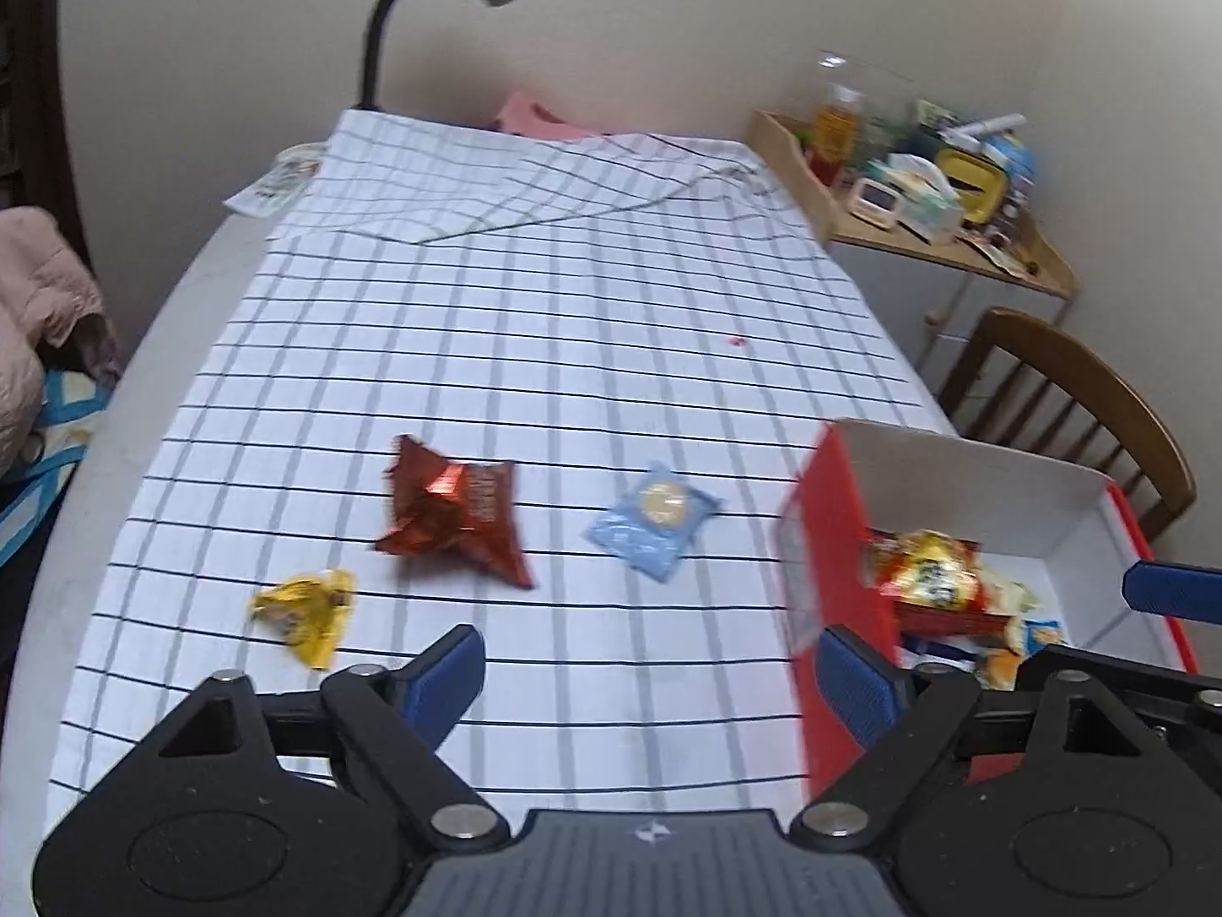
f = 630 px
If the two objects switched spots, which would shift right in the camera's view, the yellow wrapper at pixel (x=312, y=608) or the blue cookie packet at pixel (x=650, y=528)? the yellow wrapper
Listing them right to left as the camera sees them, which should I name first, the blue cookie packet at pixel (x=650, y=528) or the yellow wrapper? the blue cookie packet
